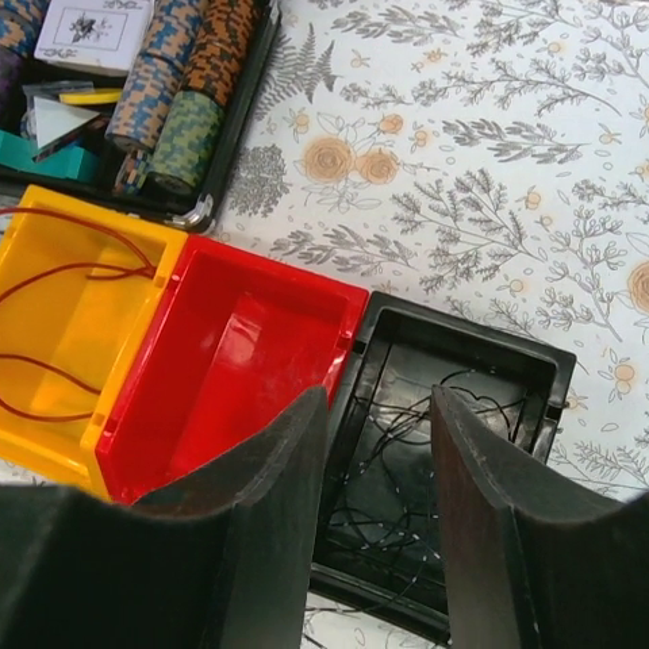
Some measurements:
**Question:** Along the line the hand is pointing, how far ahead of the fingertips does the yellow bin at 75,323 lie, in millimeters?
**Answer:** The yellow bin at 75,323 is 182 millimeters ahead.

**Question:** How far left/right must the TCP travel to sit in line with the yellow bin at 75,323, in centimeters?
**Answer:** Something like 23.6 centimeters left.

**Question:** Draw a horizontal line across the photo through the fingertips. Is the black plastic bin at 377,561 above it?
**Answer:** Nope.

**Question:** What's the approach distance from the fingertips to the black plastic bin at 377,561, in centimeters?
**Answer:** Around 2.5 centimeters forward.

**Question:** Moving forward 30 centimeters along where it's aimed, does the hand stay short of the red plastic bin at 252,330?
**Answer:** Nope.

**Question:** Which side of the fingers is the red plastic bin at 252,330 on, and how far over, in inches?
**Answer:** About 3.8 inches left, I think.

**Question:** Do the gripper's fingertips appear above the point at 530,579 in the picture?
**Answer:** Yep.

